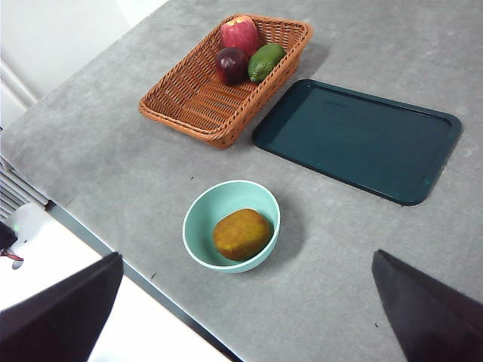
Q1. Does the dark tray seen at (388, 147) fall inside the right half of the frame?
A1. Yes

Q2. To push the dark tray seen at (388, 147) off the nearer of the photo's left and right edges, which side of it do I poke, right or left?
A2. Left

